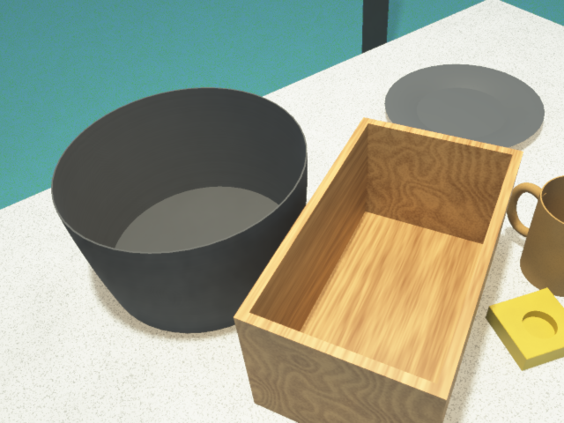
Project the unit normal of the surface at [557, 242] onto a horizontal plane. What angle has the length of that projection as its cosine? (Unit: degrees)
1
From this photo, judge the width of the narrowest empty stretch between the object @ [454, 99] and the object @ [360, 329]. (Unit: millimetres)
121
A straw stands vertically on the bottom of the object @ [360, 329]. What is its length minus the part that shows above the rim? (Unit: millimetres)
121
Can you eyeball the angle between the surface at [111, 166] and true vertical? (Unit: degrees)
5
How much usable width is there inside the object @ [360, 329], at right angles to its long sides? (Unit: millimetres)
135
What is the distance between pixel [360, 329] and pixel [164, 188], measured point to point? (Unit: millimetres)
297
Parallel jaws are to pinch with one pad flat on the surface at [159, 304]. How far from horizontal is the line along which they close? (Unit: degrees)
7
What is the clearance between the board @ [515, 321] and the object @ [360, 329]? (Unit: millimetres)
9
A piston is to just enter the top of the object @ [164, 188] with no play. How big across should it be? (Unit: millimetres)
236
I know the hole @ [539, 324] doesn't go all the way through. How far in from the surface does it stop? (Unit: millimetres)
10
